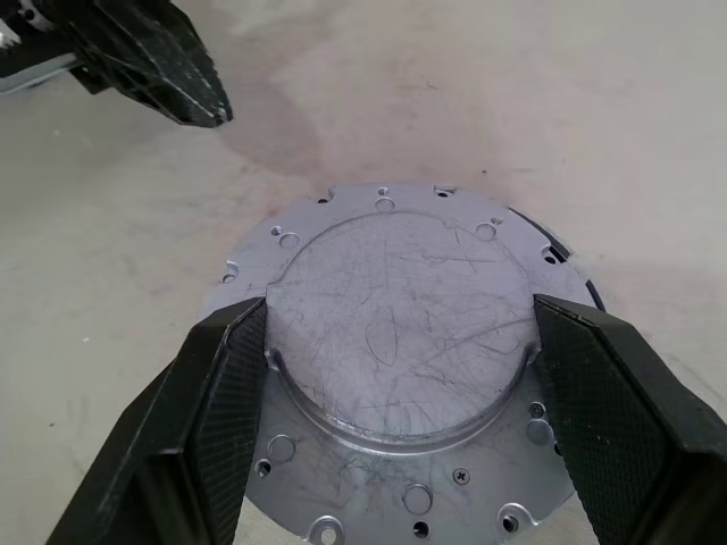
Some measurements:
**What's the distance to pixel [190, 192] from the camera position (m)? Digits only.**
0.189

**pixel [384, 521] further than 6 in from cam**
nope

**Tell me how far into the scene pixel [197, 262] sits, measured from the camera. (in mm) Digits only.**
169

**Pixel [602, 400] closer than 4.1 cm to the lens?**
nope

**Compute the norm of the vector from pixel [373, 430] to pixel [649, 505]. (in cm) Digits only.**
4.4

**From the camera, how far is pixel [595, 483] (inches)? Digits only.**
2.8

